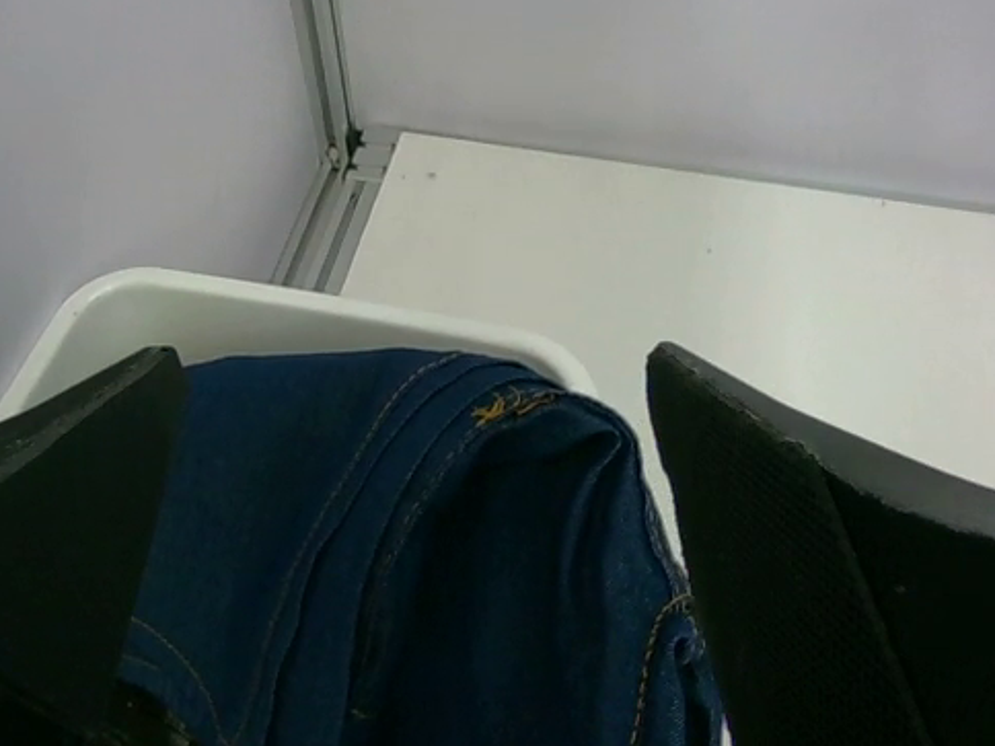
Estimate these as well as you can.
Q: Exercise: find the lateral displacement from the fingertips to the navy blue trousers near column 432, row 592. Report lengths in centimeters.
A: 1.0 centimeters right
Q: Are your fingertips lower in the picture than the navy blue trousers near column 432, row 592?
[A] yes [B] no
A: B
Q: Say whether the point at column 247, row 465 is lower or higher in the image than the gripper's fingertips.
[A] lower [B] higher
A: A
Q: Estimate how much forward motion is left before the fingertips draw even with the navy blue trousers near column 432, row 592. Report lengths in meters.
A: 0.015 meters
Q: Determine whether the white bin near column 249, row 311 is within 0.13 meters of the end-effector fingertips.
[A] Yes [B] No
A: B
